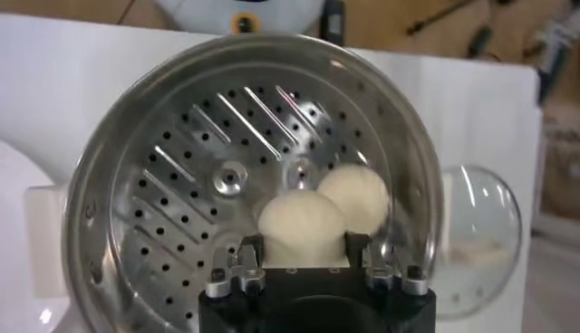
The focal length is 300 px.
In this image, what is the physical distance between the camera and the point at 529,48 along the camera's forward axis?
1.460 metres

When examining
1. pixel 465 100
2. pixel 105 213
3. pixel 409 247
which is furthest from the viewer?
pixel 465 100

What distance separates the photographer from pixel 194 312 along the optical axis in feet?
0.960

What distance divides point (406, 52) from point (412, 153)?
120.6 centimetres

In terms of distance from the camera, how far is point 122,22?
998 mm

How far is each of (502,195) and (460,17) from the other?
3.783 feet

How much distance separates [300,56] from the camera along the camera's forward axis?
245 mm

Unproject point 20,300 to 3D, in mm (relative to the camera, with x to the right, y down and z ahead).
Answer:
(-340, 161, 370)

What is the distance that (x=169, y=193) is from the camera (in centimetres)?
27.4

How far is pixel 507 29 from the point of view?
1.420 metres

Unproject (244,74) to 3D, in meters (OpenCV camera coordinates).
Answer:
(-0.045, -0.091, 0.277)

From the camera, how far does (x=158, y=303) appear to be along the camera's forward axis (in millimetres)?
278

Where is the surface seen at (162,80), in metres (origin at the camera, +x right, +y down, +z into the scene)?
(-0.089, -0.062, 0.203)

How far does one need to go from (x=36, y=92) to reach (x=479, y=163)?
68.7 centimetres

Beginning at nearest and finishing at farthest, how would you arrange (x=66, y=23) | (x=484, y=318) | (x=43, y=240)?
(x=43, y=240)
(x=66, y=23)
(x=484, y=318)

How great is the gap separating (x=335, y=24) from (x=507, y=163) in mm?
850

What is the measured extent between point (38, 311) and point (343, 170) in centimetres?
41.8

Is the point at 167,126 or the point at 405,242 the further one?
the point at 405,242

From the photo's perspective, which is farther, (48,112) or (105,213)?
(48,112)

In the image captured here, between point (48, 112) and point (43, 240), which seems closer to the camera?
point (43, 240)

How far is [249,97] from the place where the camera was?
11.08 inches

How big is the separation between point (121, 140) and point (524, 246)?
2.356ft

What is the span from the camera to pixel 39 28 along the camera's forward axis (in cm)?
35.8
